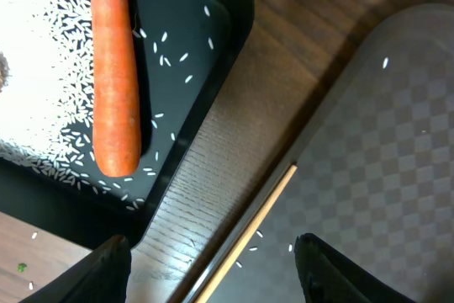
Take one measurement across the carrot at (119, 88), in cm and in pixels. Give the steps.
True size: about 2.6 cm
Edges: (94, 88), (137, 88)
Size in pixels = 137 - 94 = 43 px
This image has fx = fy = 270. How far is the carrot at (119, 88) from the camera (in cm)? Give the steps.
Distance = focal length * true size / size in pixels = 270 * 2.6 / 43 = 16.3 cm
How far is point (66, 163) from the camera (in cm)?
20.3
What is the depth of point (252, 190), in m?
0.212
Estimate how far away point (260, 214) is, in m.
0.211
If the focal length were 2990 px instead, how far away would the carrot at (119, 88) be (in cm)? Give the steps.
Distance = focal length * true size / size in pixels = 2990 * 2.6 / 43 = 180.8 cm
